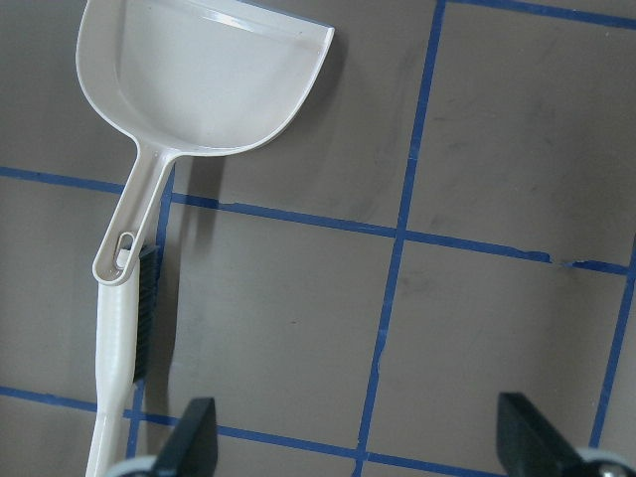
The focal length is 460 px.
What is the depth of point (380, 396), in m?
0.483
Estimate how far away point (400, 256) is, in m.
0.472
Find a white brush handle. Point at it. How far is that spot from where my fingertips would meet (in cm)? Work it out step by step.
Where the fingertips would meet: at (355, 408), depth: about 16.0 cm
White brush handle: at (117, 302), depth: about 42.9 cm
Forward = object depth - fingertip depth = 42.9 - 16.0 = 26.9 cm
Right of the fingertips: about -20.4 cm
Down from the fingertips: about 0.3 cm
Straight-line distance = sqrt(forward^2 + right^2 + down^2) = sqrt(26.9^2 + (-20.4)^2 + 0.3^2) = 33.8 cm
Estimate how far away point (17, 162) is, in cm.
47.8
